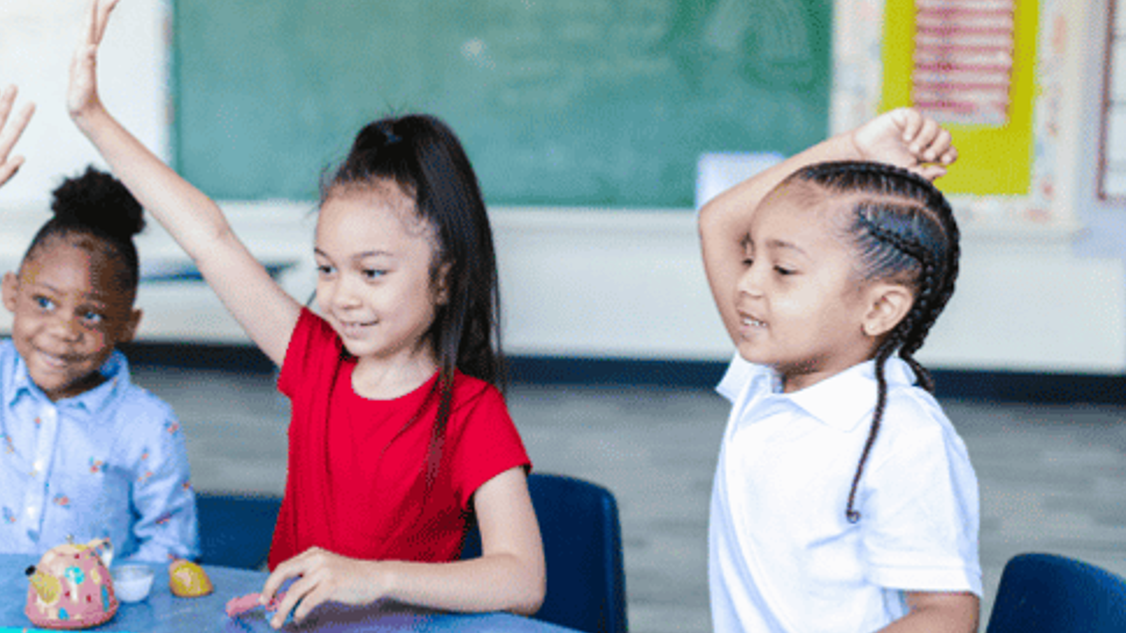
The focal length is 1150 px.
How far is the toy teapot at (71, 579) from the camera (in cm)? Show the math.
Edge pixels: (26, 601), (119, 601)
Real size ≈ 7.6 cm
Size in pixels = 119 − 26 = 93 px
Depth = focal length × real size / size in pixels = 1150 × 7.6 / 93 = 94.0 cm
